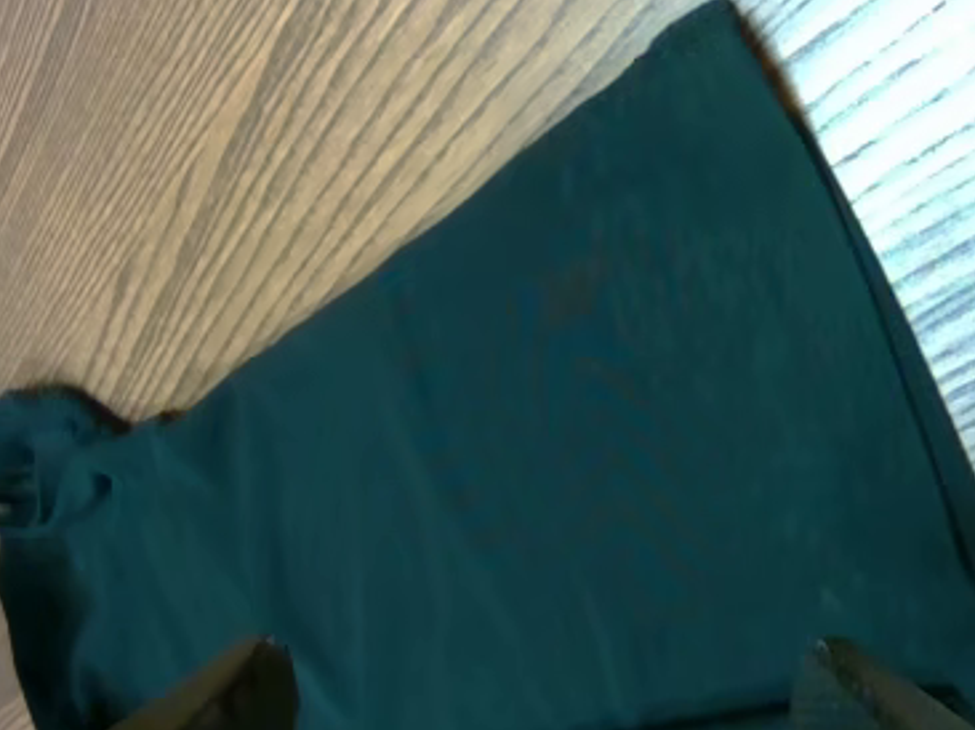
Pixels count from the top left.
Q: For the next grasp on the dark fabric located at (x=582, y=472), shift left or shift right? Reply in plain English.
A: Going by the photo, right.
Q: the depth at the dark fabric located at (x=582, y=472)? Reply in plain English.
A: About 27.7 cm from the camera.
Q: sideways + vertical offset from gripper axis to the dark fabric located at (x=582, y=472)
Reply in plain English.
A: You'd move 1.2 cm right and 7.5 cm down.
